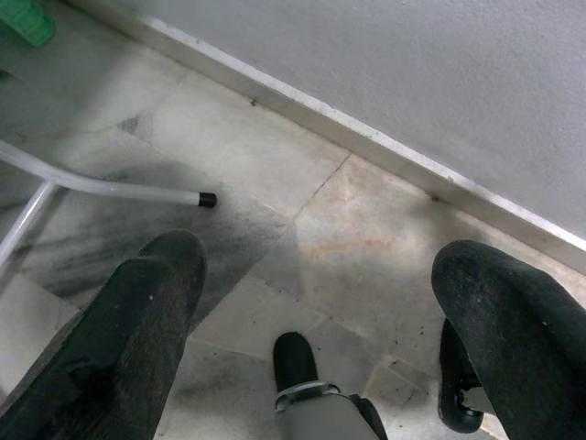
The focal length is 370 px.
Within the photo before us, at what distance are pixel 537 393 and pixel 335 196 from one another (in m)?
0.640

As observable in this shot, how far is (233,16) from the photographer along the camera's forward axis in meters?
0.539

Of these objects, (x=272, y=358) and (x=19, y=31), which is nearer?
(x=272, y=358)

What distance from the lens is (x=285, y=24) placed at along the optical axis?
0.492 m

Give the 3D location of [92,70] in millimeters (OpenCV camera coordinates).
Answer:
(-455, -332, 829)

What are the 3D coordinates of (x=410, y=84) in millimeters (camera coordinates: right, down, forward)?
(144, -169, 468)

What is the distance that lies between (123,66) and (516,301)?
925 mm

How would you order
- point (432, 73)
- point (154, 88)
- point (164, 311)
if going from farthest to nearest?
point (154, 88), point (432, 73), point (164, 311)

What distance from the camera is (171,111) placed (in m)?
0.762

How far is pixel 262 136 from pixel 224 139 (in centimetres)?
7.4

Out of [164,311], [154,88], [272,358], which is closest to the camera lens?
[164,311]

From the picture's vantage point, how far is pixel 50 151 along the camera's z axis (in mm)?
788

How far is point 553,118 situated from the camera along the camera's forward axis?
40.1 cm

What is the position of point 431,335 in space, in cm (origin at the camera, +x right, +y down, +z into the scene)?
(23.5, 20.2, 64.5)

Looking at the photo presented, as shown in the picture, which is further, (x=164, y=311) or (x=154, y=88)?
(x=154, y=88)

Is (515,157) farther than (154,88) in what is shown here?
No

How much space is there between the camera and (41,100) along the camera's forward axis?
32.73 inches

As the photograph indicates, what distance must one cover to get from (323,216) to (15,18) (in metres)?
0.785

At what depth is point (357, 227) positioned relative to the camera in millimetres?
688

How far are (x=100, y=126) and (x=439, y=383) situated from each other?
0.826 metres

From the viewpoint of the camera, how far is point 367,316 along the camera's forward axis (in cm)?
65.4

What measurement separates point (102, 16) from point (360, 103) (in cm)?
65.1

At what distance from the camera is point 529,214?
596mm
